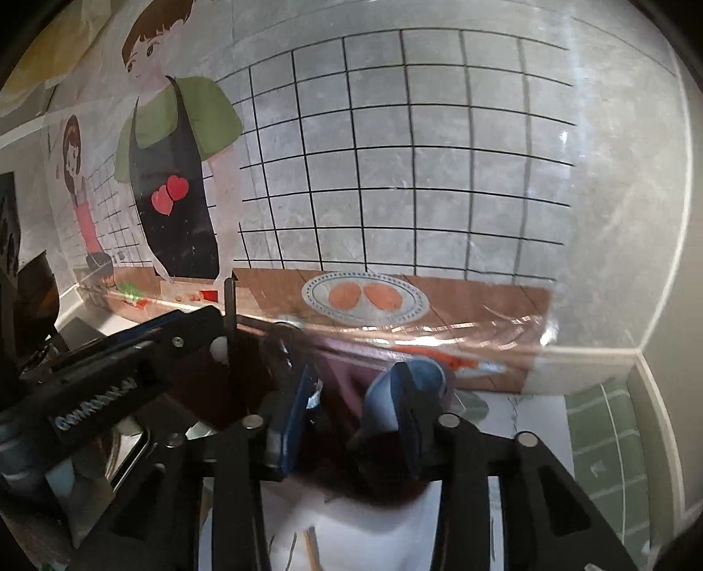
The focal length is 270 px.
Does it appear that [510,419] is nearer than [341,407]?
No

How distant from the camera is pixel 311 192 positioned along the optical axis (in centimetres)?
20.5

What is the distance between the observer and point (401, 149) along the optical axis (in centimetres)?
16.8

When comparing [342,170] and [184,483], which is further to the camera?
[342,170]

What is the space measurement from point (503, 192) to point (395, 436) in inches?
6.79

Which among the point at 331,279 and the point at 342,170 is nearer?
the point at 342,170

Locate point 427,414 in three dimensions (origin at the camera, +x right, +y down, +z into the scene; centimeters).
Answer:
(2.6, 4.3, 8.1)

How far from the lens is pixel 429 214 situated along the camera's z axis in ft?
0.608

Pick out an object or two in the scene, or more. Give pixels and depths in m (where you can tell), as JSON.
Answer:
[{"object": "plastic-covered cartoon kitchen poster", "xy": [395, 175], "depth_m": 0.179}, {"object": "holder", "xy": [205, 378], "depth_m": 0.185}, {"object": "green tiled mat", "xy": [603, 440]}]

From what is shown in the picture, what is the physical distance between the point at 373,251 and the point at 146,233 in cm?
32.0

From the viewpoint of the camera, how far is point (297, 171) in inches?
7.83

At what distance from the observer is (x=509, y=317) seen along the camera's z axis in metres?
0.201

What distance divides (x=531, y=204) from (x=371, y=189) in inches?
4.62

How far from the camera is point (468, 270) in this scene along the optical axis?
0.196 meters

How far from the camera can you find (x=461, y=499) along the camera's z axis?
0.044 m

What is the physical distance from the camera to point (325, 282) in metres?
0.244

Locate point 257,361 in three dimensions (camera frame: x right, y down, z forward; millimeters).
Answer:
(-68, 55, 185)

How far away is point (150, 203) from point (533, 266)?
1.363 feet
